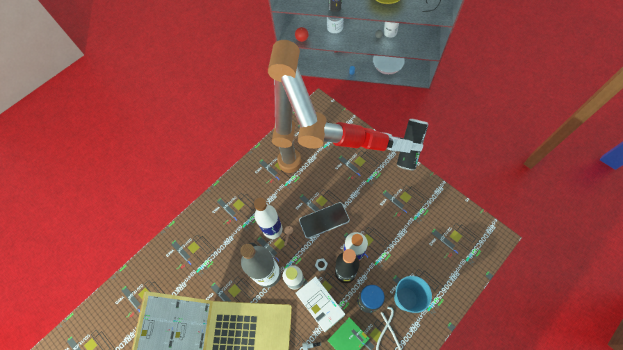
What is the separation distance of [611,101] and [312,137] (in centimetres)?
215.4

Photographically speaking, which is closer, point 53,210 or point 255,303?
point 255,303

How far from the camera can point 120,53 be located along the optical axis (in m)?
2.44

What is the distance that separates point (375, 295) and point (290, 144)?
1.493 ft

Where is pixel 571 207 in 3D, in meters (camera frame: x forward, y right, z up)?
(1.898, 1.296, -0.164)

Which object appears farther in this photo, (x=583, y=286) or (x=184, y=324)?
(x=583, y=286)

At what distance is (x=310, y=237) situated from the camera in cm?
113.5

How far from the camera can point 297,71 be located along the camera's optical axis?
0.79 m

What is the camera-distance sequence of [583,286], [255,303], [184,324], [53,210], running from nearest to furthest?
1. [184,324]
2. [255,303]
3. [583,286]
4. [53,210]

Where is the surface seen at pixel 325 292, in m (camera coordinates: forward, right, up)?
(1.001, 0.037, -0.307)

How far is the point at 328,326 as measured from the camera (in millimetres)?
966

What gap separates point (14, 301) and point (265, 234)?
153.9 centimetres

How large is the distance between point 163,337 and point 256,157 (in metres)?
0.59

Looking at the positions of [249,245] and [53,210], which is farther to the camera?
[53,210]

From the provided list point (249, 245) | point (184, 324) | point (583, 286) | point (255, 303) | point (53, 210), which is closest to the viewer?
point (249, 245)

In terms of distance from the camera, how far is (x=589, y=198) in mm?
1913

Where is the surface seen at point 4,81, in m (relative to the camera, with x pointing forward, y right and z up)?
(2.189, -1.762, 0.537)

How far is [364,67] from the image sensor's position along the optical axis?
2300mm

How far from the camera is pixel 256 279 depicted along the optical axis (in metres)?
0.95

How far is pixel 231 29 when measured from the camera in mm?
2484

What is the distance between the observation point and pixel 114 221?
77.84 inches

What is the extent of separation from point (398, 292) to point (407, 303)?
0.04 meters

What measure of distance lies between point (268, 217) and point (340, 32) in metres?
1.46
